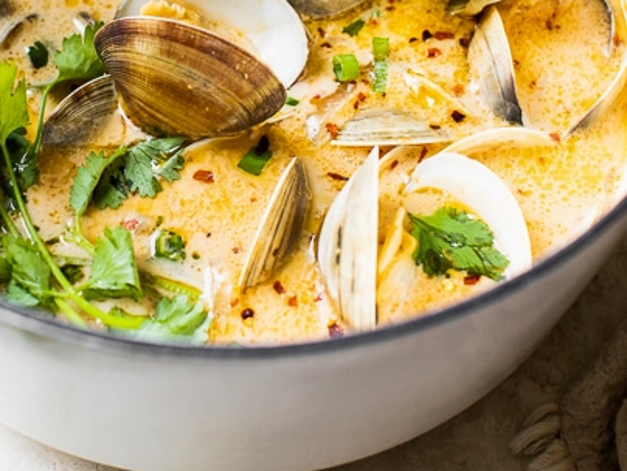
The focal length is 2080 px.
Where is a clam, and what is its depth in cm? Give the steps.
Pixel: (202, 52)
Endpoints: (101, 58), (306, 42)
Span in pixels = sqrt((306 - 101)**2 + (58 - 42)**2) = 206 px
Real span ~ 5.2 cm
Distance = focal length * real span / span in pixels = 2080 * 5.2 / 206 = 52.5 cm
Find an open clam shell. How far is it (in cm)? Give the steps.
Pixel: (353, 247)
Endpoints: (348, 330), (373, 148)
Span in pixels = sqrt((373 - 348)**2 + (330 - 148)**2) = 184 px
Real span ~ 4.4 cm
Distance = focal length * real span / span in pixels = 2080 * 4.4 / 184 = 49.7 cm
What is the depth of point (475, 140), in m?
0.529
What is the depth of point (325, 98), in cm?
54.9
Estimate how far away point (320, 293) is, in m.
0.516
